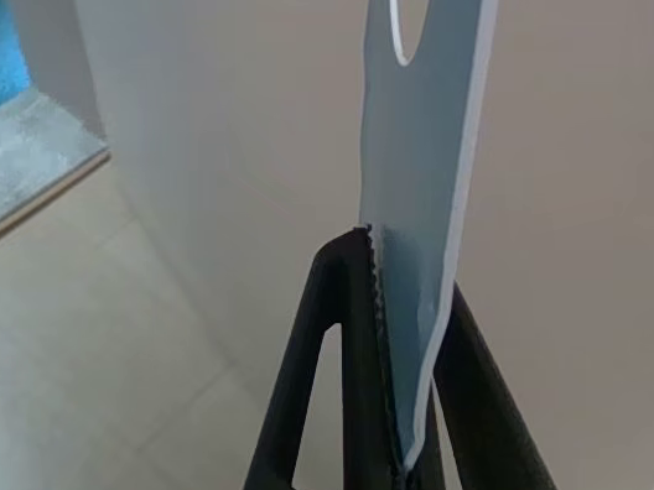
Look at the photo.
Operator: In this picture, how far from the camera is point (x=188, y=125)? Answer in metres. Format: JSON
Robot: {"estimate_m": 0.853}
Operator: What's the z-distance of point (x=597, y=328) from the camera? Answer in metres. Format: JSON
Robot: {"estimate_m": 0.393}
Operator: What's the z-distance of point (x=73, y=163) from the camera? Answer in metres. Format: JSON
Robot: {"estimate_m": 1.361}
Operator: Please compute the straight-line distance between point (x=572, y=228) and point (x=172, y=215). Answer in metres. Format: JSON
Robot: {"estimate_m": 0.780}
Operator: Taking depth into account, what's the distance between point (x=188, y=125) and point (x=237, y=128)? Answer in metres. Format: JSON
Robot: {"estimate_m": 0.139}
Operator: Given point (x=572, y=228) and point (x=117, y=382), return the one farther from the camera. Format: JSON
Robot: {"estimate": "point (x=117, y=382)"}
